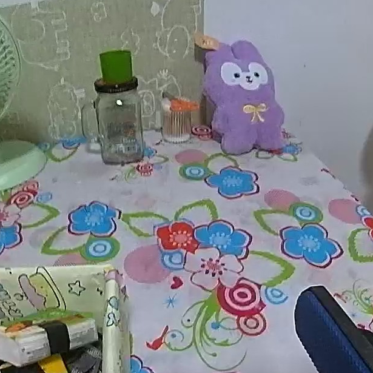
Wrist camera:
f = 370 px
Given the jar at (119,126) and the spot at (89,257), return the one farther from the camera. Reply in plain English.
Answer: Depth comparison of the jar at (119,126) and the spot at (89,257): the farther is the jar at (119,126).
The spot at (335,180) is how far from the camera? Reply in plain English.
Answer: The camera is separated from the spot at (335,180) by 57.8 cm.
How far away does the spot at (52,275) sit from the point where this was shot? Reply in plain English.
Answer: The z-distance from the camera to the spot at (52,275) is 27.6 cm.
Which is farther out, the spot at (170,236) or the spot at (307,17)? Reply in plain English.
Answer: Between the spot at (170,236) and the spot at (307,17), the one lying at greater depth is the spot at (307,17).
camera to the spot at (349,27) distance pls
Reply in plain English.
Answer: In camera coordinates, the spot at (349,27) has a depth of 74.0 cm.
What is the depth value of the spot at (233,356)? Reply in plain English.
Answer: The distance from the camera to the spot at (233,356) is 31.6 cm.
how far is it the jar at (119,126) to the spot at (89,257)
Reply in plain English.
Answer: The Euclidean distance from the jar at (119,126) to the spot at (89,257) measures 25.1 cm.
